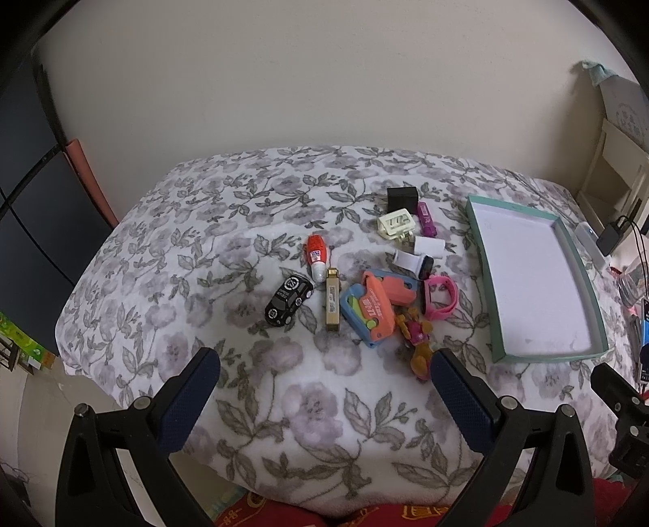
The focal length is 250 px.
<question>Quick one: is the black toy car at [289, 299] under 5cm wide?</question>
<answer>Yes</answer>
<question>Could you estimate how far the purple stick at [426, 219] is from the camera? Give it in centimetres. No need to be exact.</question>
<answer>37cm</answer>
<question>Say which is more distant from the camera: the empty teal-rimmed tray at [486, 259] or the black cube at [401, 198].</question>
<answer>The black cube</answer>
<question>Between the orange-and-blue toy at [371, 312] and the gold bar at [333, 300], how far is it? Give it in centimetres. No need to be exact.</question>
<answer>5cm</answer>
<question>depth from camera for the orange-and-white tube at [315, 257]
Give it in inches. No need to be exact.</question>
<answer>13in</answer>
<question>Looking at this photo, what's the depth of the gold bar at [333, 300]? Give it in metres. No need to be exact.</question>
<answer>0.29m</answer>
